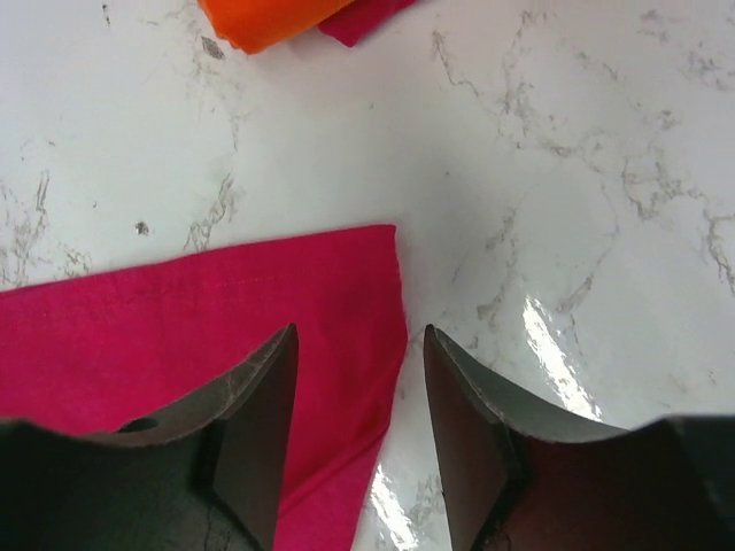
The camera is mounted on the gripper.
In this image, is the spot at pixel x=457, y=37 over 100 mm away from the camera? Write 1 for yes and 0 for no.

1

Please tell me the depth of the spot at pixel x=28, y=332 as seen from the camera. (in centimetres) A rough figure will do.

20 cm

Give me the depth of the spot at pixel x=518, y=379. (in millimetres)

159 mm

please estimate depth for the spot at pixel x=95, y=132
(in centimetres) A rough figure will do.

20 cm

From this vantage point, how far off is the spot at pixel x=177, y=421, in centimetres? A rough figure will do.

8 cm

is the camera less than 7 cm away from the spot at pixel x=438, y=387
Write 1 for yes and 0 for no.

0

